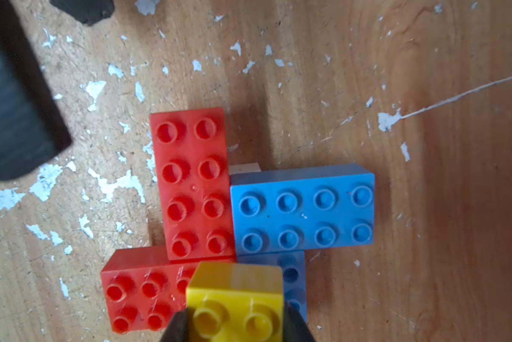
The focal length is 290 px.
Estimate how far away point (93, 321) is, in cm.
18.5
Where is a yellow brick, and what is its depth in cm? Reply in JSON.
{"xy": [234, 295], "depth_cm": 8.7}
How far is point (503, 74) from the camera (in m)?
0.161
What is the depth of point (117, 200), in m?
0.171
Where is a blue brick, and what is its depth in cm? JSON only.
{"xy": [305, 208], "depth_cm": 13.1}
